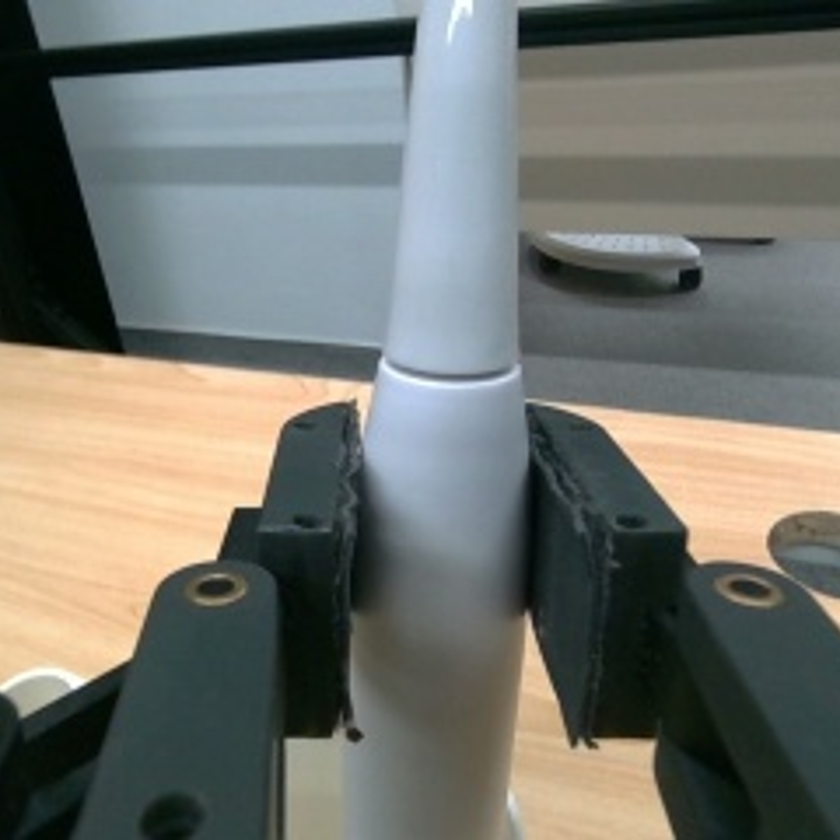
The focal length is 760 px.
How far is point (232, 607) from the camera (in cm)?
6.8
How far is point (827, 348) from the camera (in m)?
1.47
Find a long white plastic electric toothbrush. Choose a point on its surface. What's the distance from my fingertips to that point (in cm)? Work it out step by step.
Where the fingertips would meet: at (429, 463), depth ≈ 11.2 cm
Long white plastic electric toothbrush: at (439, 565), depth ≈ 9.0 cm
Ahead = object depth - fingertip depth = 9.0 - 11.2 = -2.2 cm
Right of the fingertips ≈ -0.1 cm
Down from the fingertips ≈ 1.1 cm
Straight-line distance = √(ahead² + right² + down²) = √((-2.2)² + (-0.1)² + 1.1²) = 2.5 cm
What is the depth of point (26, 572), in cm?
34.0
